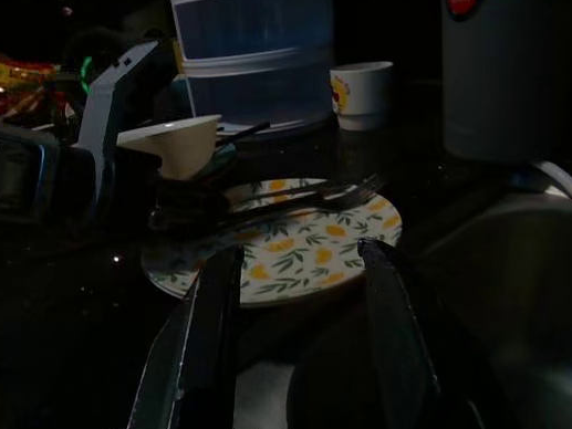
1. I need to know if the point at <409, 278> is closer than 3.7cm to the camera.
no
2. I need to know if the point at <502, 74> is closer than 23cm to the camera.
no
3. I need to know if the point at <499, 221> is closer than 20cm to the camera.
no
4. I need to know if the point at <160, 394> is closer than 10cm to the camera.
yes
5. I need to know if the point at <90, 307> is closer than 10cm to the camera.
no
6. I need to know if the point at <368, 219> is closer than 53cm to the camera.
yes
